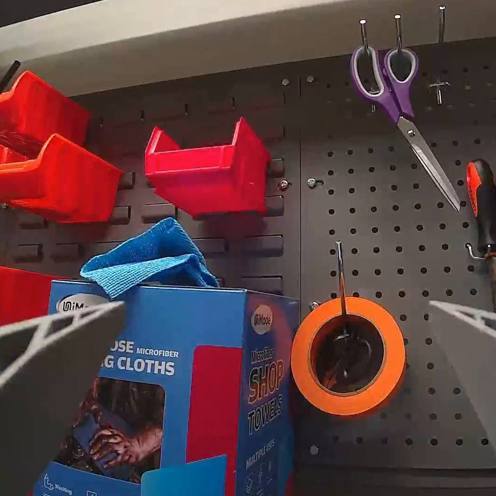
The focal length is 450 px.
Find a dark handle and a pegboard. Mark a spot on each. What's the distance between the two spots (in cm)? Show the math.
Dark handle: pixel (480, 180), depth ≈ 47.7 cm
Pegboard: pixel (373, 199), depth ≈ 53.5 cm
Gap in the image plane ≈ 10.7 cm
Depth gap = 53.5 − 47.7 = 5.8 cm
Total distance = √(gap in the image plane² + depth gap²) = √(10.7² + 5.8²) = 12.2 cm
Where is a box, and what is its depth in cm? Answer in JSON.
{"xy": [159, 495], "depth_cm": 30.2}
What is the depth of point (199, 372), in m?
0.32
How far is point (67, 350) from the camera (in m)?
0.08
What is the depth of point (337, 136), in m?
0.58
